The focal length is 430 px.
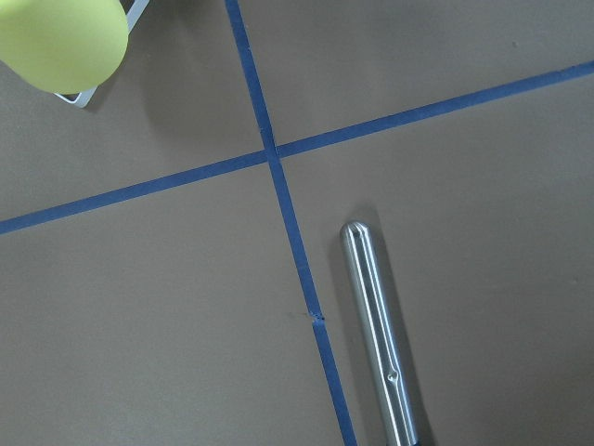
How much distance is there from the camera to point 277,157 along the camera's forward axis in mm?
342

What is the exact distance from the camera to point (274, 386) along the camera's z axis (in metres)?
0.35

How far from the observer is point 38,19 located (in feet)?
0.69

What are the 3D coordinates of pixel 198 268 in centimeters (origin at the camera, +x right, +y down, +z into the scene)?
(-7.9, 3.4, 34.6)

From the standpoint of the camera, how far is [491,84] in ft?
1.11

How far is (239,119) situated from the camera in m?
0.34

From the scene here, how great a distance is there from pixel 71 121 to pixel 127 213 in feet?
0.28

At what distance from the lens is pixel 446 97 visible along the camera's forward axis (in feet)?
1.11

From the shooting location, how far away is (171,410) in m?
0.35

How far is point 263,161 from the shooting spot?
0.34m

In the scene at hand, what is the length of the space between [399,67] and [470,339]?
22.3 centimetres

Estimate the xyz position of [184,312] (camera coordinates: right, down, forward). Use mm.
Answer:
(-91, 70, 347)

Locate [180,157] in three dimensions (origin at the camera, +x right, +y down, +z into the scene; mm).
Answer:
(-93, -54, 343)

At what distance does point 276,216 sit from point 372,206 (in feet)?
0.25

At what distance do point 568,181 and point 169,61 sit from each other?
12.95 inches

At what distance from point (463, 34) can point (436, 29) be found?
22mm

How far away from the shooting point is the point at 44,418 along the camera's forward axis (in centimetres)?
35.1

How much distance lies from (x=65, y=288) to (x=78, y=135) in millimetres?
123
